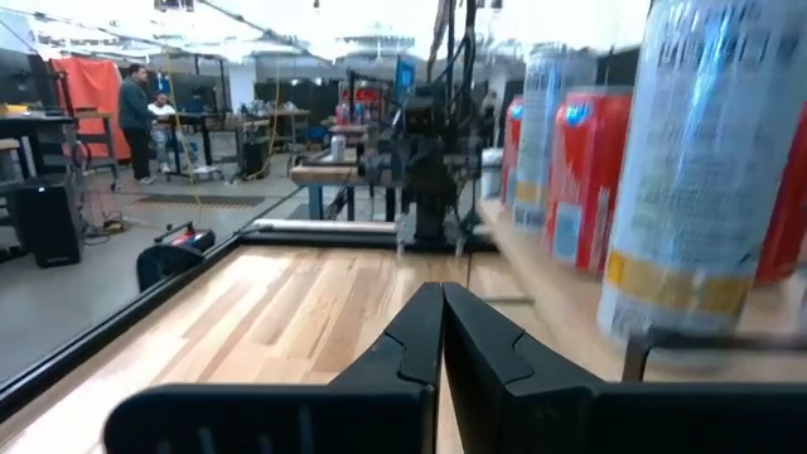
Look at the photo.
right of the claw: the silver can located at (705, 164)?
yes

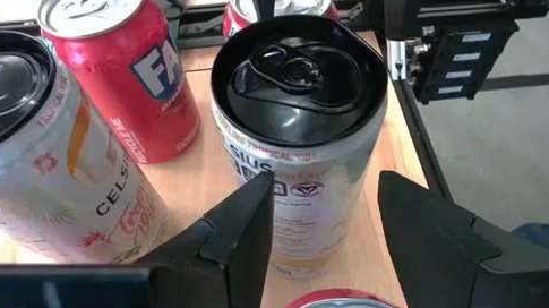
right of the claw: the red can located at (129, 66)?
no

